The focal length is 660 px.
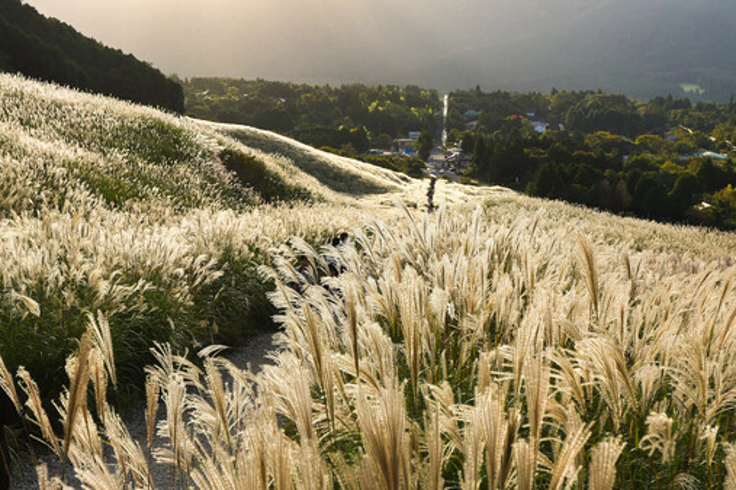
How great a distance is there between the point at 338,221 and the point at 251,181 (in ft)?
44.0

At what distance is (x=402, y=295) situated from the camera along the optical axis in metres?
3.43

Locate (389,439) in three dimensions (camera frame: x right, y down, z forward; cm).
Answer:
(5, 54, 186)

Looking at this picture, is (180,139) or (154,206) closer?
(154,206)

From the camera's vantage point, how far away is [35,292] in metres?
7.69

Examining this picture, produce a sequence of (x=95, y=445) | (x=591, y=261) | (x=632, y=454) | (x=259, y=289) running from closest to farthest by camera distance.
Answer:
(x=95, y=445) < (x=632, y=454) < (x=591, y=261) < (x=259, y=289)

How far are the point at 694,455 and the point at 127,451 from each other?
2.81 m

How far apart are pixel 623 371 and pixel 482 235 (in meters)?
6.22

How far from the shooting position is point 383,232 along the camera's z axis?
8506mm

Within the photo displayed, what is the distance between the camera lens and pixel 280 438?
1.96m

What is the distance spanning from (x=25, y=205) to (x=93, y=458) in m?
11.9

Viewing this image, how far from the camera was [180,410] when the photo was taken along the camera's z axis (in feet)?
10.0

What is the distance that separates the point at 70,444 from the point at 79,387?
262 millimetres

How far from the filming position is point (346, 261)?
24.2ft

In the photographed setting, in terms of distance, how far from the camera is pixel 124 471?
10.8 ft

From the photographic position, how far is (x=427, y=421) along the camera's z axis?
3.38m

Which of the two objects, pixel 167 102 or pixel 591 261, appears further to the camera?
pixel 167 102

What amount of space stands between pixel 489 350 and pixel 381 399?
2853mm

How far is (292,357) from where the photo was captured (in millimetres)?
3406

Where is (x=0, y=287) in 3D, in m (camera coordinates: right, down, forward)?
(-4.51, 0.53, 7.68)

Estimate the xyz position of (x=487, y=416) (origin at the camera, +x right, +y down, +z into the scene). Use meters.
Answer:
(0.35, 0.52, 2.05)

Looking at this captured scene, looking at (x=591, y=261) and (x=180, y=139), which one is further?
(x=180, y=139)

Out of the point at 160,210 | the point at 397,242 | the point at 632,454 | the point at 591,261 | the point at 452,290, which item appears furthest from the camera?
the point at 160,210
